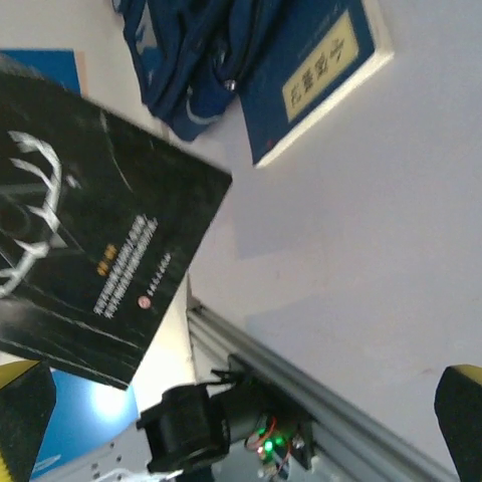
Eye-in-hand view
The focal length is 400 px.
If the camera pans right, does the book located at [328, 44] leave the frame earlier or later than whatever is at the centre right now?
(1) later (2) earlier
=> (1) later
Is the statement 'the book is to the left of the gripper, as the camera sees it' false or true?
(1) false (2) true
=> (1) false
